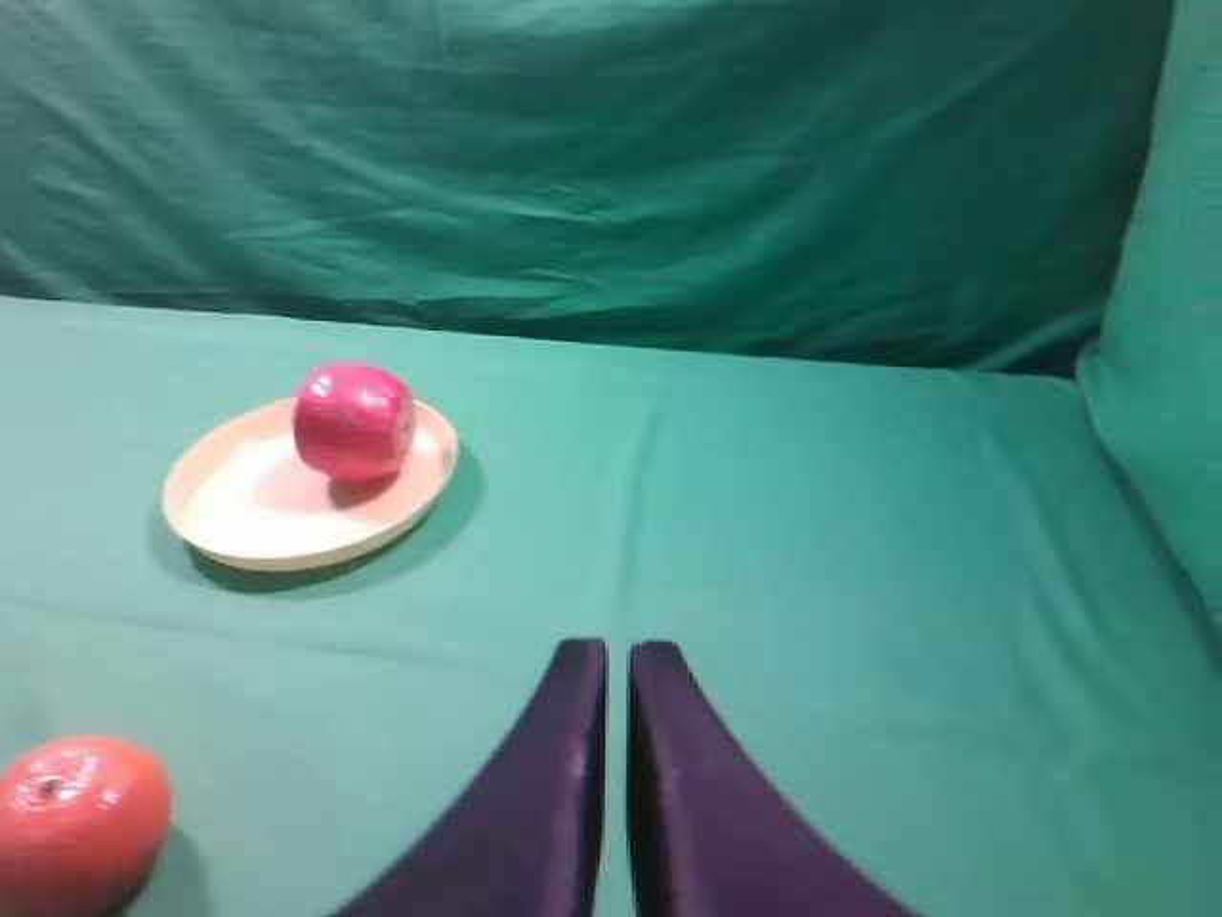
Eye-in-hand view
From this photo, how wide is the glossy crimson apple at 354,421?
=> Approximately 7 cm.
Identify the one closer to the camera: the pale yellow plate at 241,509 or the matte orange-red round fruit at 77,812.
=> The matte orange-red round fruit, it seems.
